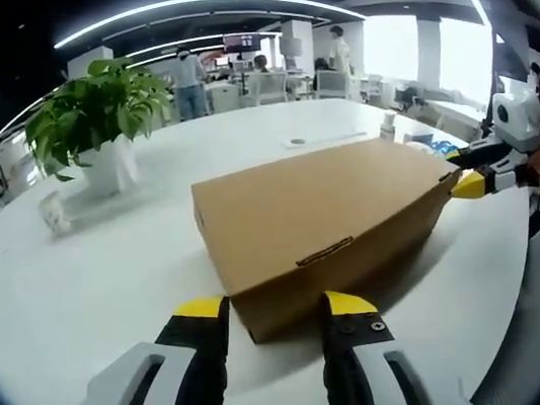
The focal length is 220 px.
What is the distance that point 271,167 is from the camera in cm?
20.9

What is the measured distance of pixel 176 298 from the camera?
207 mm

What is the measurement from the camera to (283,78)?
8.892 feet

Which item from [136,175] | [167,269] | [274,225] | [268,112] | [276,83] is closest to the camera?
[274,225]

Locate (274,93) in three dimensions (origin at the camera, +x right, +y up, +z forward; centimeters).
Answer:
(5.8, 152.3, 273.4)

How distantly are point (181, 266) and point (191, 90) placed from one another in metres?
2.682

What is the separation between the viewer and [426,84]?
3.318 metres

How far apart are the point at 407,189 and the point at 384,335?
140 mm

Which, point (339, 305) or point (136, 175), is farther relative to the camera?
point (136, 175)

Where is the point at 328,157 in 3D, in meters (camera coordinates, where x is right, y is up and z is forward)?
(0.063, 0.048, 0.221)

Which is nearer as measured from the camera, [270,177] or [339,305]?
[339,305]

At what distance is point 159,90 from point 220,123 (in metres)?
0.378

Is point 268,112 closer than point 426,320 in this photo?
No

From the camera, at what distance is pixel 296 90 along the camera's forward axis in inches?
159.84

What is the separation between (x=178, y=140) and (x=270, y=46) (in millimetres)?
6124

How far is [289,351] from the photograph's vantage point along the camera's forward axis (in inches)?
6.20

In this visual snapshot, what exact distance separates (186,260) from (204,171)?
9.74 inches

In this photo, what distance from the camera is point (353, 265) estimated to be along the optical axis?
14.0 cm

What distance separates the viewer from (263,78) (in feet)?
8.378

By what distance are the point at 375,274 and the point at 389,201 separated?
100 mm

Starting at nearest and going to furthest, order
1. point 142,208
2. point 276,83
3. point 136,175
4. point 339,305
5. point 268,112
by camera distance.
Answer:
point 339,305 → point 142,208 → point 136,175 → point 268,112 → point 276,83

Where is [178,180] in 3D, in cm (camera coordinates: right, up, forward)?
(-19.4, 4.6, 42.8)

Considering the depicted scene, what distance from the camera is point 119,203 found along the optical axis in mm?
378
